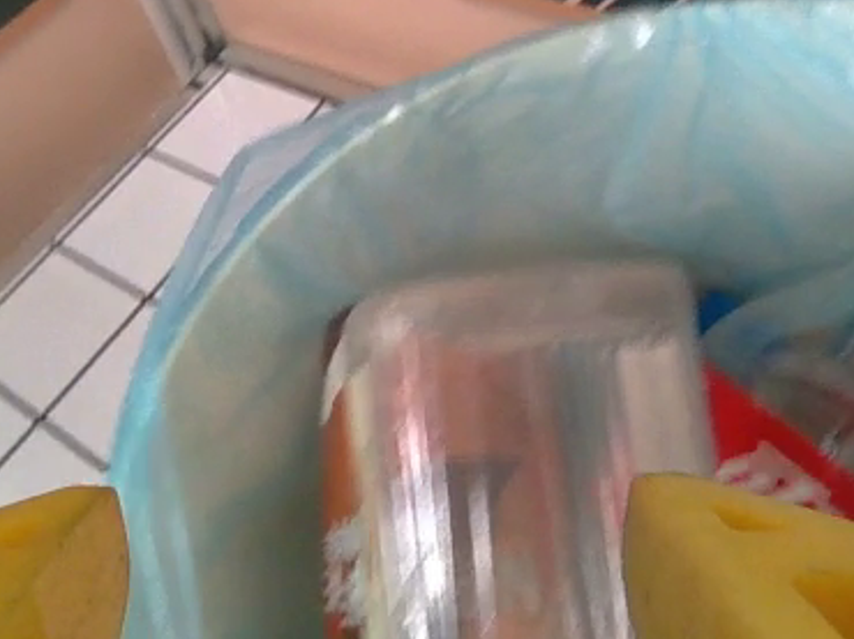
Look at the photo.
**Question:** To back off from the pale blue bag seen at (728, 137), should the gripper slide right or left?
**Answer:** left

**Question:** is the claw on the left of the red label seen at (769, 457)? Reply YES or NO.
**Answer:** YES

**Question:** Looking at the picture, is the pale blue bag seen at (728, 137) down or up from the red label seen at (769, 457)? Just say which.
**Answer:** up

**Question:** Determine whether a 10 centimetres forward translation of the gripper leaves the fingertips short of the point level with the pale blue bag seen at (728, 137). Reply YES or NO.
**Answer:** YES

